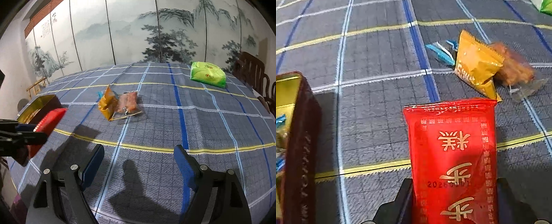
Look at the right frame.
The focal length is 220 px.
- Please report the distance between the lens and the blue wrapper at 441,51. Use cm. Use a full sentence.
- Measured from the camera, the blue wrapper at 441,51 is 25 cm away.
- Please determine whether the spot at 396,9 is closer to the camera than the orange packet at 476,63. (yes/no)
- No.
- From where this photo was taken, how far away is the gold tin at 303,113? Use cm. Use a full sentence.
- From where the picture was taken, the gold tin at 303,113 is about 18 cm away.
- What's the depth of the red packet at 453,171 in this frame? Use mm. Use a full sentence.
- The camera sees the red packet at 453,171 at a depth of 107 mm.
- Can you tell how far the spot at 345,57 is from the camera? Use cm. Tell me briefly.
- The spot at 345,57 is at a depth of 28 cm.
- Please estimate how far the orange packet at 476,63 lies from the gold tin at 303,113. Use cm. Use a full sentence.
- The estimated distance from the gold tin at 303,113 to the orange packet at 476,63 is 17 cm.
